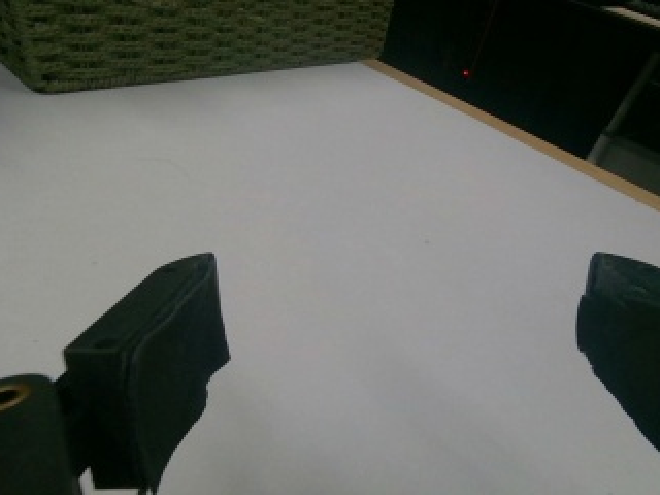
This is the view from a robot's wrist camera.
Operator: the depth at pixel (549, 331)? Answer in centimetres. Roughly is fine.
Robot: 23 cm
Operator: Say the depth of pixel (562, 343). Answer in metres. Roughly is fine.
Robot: 0.22 m
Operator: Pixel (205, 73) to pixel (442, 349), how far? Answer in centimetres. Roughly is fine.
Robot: 31 cm
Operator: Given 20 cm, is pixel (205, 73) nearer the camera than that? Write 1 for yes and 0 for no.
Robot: 0
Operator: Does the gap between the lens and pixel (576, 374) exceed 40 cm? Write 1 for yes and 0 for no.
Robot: 0
